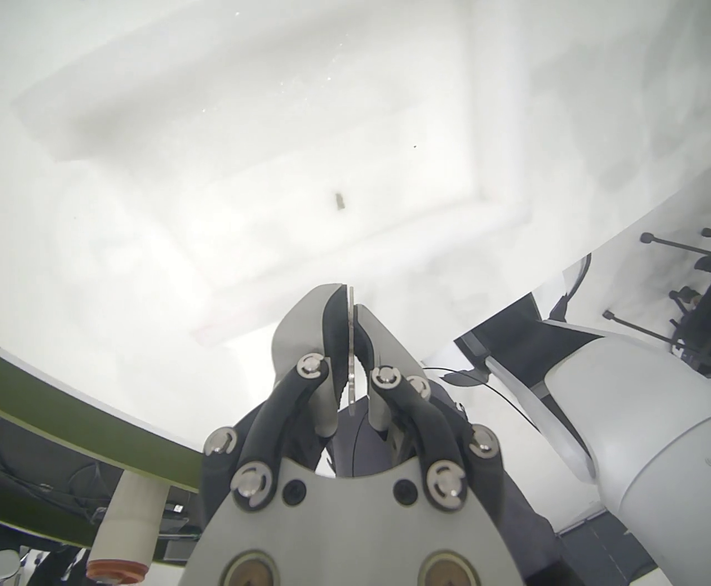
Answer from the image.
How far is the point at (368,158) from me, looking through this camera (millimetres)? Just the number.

175

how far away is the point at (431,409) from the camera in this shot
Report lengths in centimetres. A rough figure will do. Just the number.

8

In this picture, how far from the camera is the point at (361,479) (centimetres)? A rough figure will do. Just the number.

6

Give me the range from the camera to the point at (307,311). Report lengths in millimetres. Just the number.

104

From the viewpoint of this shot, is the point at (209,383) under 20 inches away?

Yep

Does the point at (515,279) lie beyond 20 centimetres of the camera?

Yep

